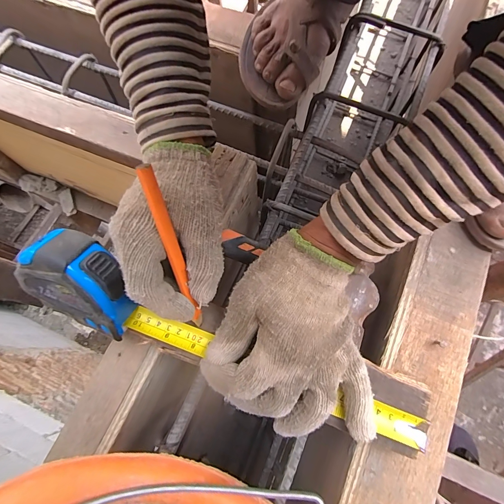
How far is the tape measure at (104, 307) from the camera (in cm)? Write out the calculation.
Edge pixels: (23, 250), (426, 449)
Physical size ≈ 37.7 cm
Size in pixels = √((426 - 23)² + (449 - 250)²) = 449 px
Focal length ≈ 310 px
Distance = focal length × physical size / size in pixels = 310 × 37.7 / 449 = 26.0 cm
